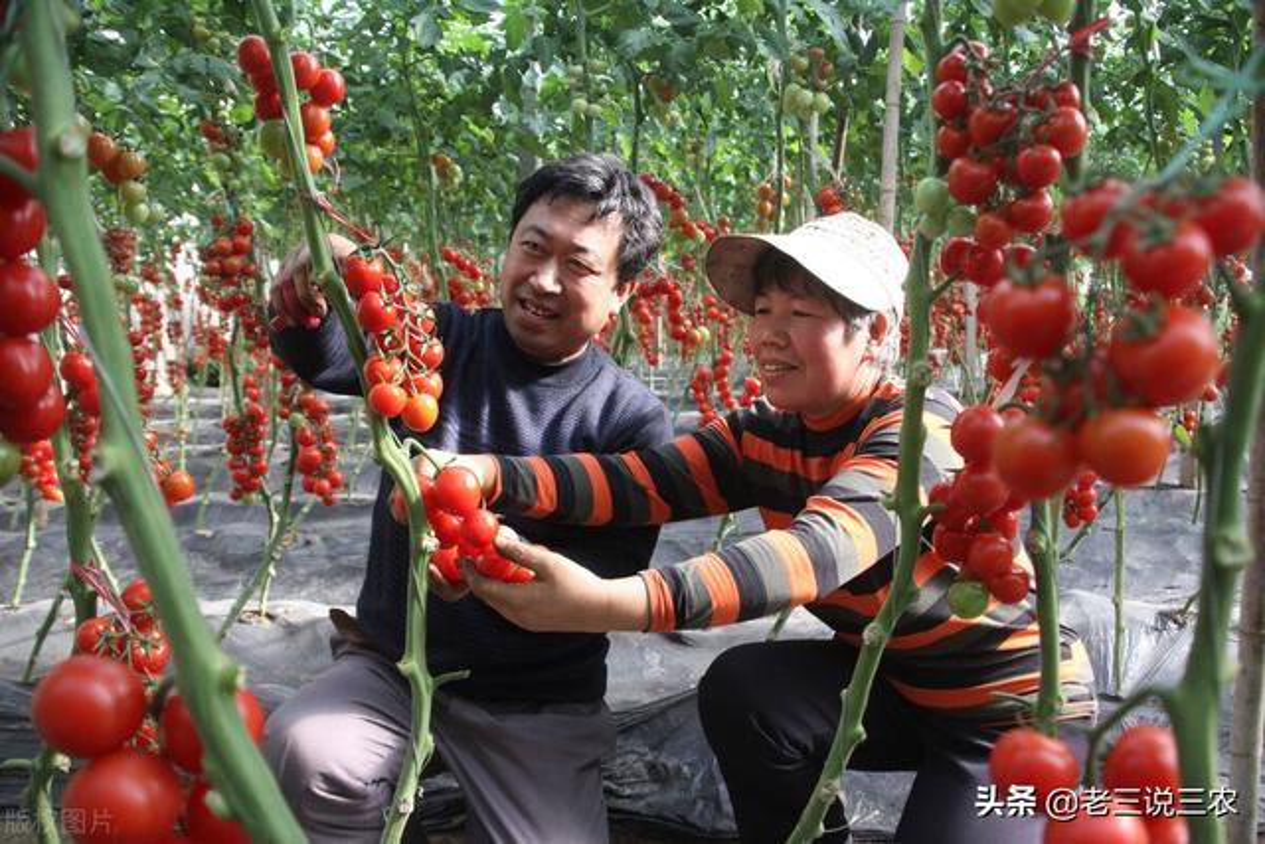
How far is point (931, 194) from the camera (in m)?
0.73
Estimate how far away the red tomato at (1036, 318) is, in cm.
40.5
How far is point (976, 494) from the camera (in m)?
0.73
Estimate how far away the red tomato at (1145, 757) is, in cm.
52.2
